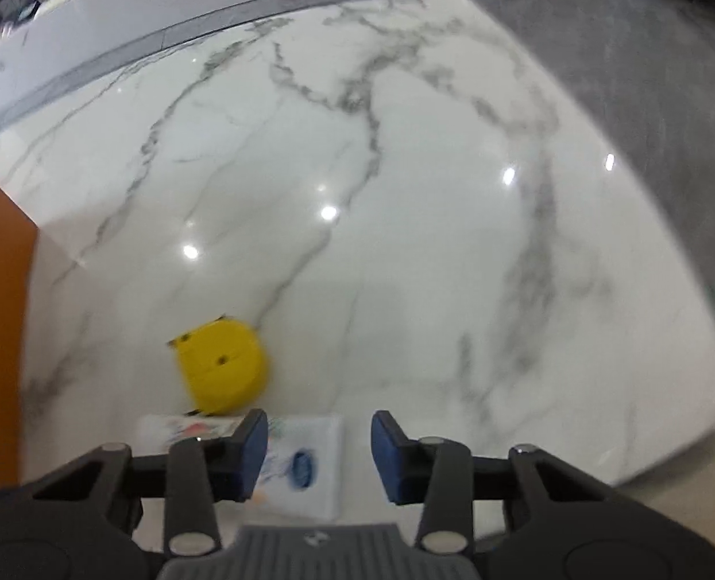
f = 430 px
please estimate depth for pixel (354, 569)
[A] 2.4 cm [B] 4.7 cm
[B]
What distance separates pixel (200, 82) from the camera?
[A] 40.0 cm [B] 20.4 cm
[A]
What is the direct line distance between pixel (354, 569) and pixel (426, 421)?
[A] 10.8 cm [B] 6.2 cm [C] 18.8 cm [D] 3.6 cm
[C]
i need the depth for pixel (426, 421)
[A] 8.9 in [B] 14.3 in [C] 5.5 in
[A]
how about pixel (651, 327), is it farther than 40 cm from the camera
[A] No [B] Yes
[A]
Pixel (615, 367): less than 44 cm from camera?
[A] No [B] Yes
[B]
